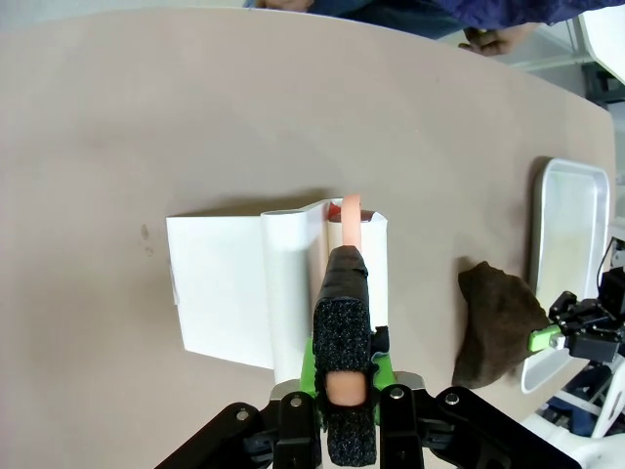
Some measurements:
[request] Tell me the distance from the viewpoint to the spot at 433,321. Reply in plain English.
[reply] Somewhere near 14.3 inches.
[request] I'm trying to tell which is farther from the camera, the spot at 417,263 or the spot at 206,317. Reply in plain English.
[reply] My answer is the spot at 417,263.
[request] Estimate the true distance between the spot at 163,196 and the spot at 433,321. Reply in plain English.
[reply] 11.6 inches or so.
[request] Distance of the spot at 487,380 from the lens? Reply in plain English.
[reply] It's about 14.8 inches away.
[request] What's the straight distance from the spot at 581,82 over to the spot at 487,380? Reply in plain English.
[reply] Around 116.2 inches, point to point.
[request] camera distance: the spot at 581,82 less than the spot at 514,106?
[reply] No
